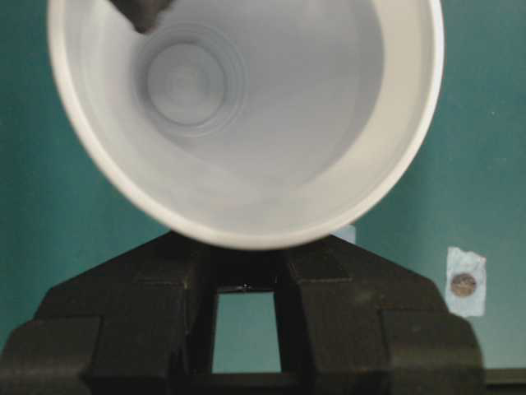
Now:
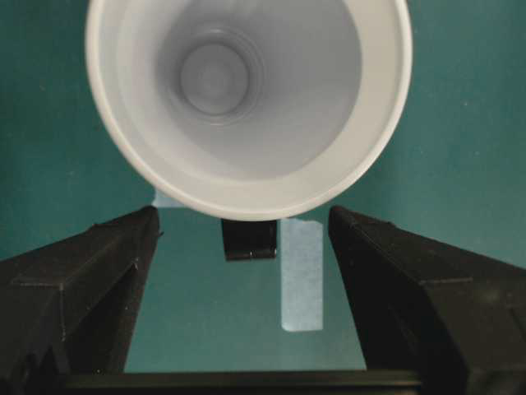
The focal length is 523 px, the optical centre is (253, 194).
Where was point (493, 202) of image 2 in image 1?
[521, 205]
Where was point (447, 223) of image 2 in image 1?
[477, 227]
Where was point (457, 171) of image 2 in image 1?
[486, 176]
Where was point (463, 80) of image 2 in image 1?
[490, 89]
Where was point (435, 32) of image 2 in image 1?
[461, 44]
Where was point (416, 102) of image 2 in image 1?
[445, 111]
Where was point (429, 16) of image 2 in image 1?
[456, 28]
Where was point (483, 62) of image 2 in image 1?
[509, 72]
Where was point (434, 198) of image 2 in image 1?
[464, 203]
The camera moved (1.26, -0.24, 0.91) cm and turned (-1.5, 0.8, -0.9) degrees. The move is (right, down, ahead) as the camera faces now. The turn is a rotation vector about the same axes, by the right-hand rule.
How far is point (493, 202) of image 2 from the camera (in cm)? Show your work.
Match in image 1: (521, 205)
Lens distortion: small
Corrected for the turn = (521, 205) rotated by (1.5, -0.8, 0.9) degrees = (512, 195)
Parallax in x = 512 - 493 = 19 px
Pixels from centre = 512 - 253 = 259 px
Depth = (focal length · move right - pixels from centre · move ahead) / parallax = (523 · 1.26 - 259 · 0.91) / 19 = (658.98 - 235.69) / 19 = 423.29 / 19 = 22.3 cm
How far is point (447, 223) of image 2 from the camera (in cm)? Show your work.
Match in image 1: (477, 227)
Lens distortion: small
Corrected for the turn = (477, 227) rotated by (1.5, -0.8, 0.9) degrees = (468, 217)
Parallax in x = 468 - 447 = 21 px
Pixels from centre = 468 - 253 = 215 px
Depth = (focal length · move right - pixels from centre · move ahead) / parallax = (523 · 1.26 - 215 · 0.91) / 21 = (658.98 - 195.65) / 21 = 463.33 / 21 = 22.1 cm
